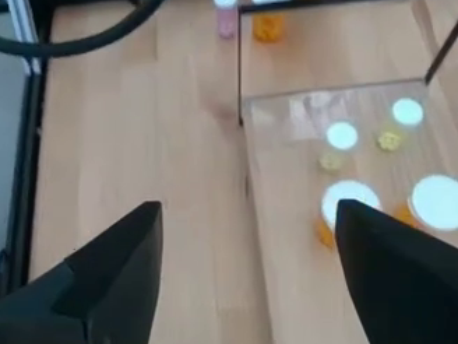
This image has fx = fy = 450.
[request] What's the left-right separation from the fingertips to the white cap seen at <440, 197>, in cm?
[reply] 17.2 centimeters to the right
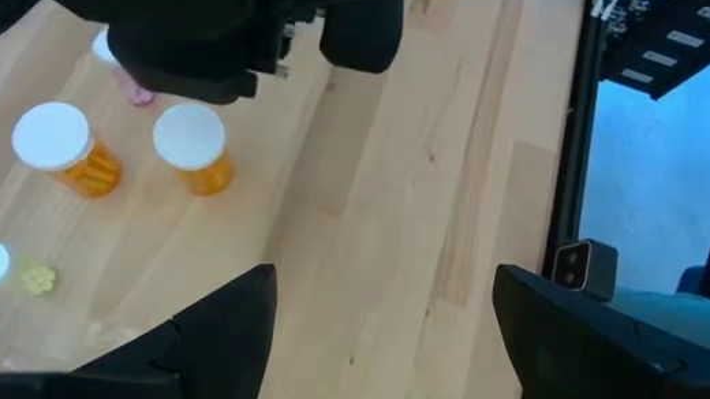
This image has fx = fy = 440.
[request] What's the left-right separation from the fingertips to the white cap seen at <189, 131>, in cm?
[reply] 10.9 centimeters to the left
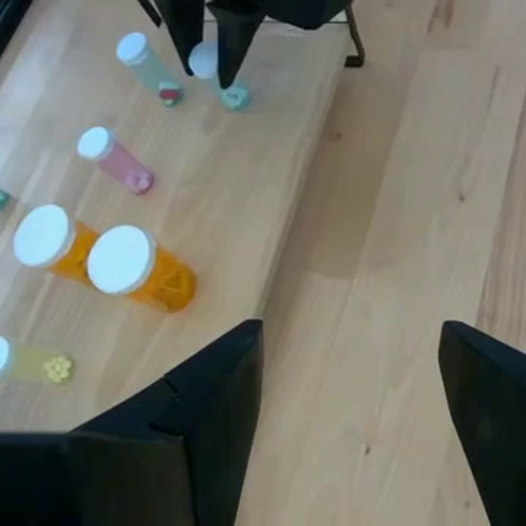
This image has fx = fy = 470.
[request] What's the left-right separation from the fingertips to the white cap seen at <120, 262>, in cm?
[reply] 12.8 centimeters to the left
